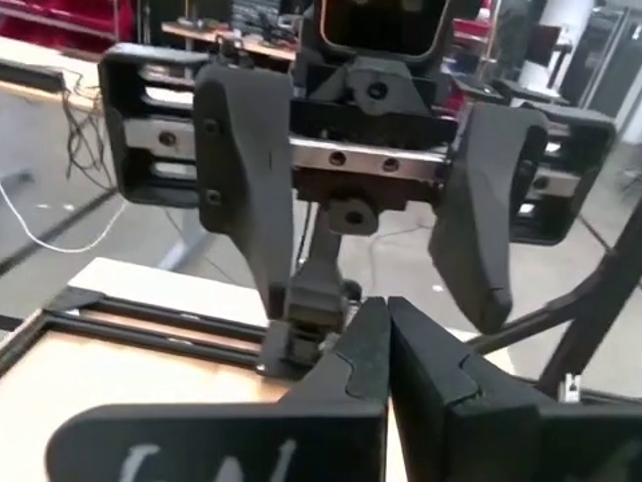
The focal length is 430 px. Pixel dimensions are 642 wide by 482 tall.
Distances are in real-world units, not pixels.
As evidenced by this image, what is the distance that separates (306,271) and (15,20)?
543.1 cm

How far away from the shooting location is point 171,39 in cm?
459.8

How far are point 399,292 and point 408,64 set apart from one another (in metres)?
2.372

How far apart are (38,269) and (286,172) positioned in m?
2.411

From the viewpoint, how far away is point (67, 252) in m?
2.276

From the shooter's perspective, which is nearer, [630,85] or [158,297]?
[158,297]

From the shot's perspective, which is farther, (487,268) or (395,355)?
(487,268)

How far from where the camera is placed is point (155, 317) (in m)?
0.685

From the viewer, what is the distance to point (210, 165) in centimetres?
14.4

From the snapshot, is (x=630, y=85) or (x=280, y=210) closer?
(x=280, y=210)

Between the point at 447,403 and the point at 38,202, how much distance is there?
3.068m

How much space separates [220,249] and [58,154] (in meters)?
1.571

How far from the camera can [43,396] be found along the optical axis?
0.553 meters

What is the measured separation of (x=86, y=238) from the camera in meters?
2.395

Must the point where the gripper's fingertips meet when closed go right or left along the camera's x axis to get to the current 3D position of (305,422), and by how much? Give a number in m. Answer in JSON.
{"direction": "left", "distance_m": 0.019}

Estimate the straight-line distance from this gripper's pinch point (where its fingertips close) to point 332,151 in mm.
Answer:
74

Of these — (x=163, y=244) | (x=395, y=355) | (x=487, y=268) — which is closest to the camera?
(x=395, y=355)

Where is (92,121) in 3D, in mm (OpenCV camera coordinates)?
(-918, -484, 1808)

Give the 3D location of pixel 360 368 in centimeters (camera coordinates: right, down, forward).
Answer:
(0.6, 2.0, 6.8)

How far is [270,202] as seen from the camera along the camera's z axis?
4.49 inches

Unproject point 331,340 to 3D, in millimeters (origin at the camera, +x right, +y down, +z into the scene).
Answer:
(15, 144, 624)

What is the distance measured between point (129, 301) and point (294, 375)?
0.969ft

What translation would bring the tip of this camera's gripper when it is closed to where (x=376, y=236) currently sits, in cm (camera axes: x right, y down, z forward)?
(37.8, -5.3, 292.7)

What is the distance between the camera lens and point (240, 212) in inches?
5.88

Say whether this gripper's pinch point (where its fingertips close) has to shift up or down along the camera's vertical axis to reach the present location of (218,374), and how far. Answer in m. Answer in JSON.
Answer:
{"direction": "down", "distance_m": 0.169}

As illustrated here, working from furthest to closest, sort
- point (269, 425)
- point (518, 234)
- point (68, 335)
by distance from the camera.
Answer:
point (68, 335), point (518, 234), point (269, 425)

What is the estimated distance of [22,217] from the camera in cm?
245.8
